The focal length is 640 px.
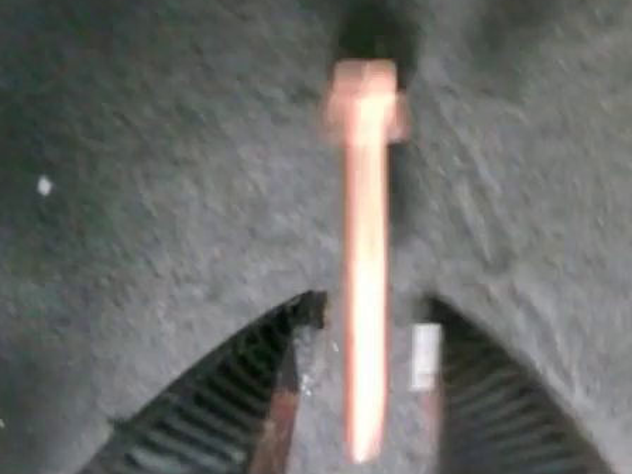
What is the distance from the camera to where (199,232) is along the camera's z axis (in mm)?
179

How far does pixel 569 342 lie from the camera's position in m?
0.192

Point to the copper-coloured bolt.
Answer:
(364, 230)

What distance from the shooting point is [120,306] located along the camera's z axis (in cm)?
19.4

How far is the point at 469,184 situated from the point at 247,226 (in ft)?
0.201

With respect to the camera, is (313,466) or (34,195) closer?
(34,195)

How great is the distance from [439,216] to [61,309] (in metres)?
0.114

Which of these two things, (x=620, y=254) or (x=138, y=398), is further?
(x=138, y=398)

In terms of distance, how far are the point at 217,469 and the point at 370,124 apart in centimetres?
8.5

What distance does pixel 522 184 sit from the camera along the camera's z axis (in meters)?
0.167

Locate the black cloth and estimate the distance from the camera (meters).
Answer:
[123, 90], 0.159 meters

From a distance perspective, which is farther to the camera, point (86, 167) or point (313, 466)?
point (313, 466)

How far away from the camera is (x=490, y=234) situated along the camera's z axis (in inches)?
6.91

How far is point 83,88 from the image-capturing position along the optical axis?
16.0 centimetres

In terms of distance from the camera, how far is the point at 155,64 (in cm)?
15.6

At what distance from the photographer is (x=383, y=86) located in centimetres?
14.6

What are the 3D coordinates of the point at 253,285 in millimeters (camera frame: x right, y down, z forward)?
(-18, 14, 188)

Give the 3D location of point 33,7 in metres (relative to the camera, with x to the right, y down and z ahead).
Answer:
(-0.066, -0.053, 0.151)

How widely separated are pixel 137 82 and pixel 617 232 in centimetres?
13.3
